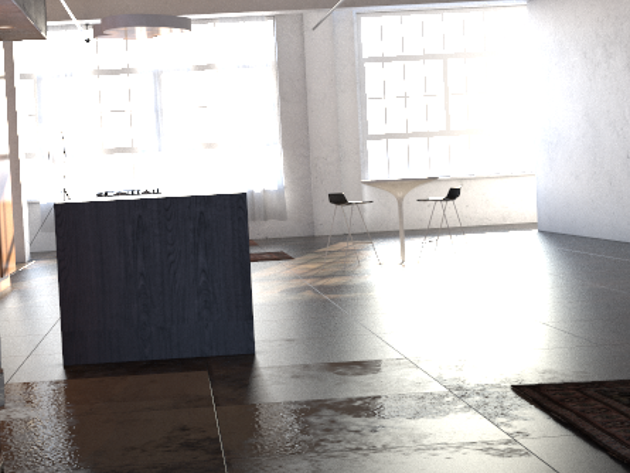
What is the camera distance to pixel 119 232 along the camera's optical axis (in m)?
7.36

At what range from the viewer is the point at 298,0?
18377mm

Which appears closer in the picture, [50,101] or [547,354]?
[547,354]

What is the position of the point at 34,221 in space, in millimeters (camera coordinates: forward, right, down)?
(20772, -4694, -248)

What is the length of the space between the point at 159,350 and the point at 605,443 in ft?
11.3

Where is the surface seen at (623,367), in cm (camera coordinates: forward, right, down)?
(636, 153, 65)

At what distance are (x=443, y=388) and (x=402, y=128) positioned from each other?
16.0 metres

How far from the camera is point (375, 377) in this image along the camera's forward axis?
641 cm

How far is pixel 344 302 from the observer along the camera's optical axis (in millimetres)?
10155

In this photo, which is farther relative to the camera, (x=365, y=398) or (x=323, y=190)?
(x=323, y=190)

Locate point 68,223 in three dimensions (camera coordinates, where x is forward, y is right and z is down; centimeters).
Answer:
(733, -145, -8)

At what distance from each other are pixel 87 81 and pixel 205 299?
14009mm

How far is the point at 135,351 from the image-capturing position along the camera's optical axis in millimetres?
7404

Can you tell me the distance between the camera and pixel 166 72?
68.7 ft

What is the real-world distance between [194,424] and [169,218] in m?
2.22

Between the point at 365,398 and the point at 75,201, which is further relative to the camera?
the point at 75,201

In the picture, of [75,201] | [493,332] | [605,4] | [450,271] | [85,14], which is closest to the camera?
[75,201]

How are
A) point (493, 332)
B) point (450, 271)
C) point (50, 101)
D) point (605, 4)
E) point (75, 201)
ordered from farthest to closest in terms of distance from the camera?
1. point (50, 101)
2. point (605, 4)
3. point (450, 271)
4. point (493, 332)
5. point (75, 201)

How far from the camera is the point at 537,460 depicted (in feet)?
14.7

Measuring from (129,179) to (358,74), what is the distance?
169 inches

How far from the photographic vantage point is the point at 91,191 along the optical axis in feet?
67.9

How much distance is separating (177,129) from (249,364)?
14271 millimetres

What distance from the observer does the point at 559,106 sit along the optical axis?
705 inches
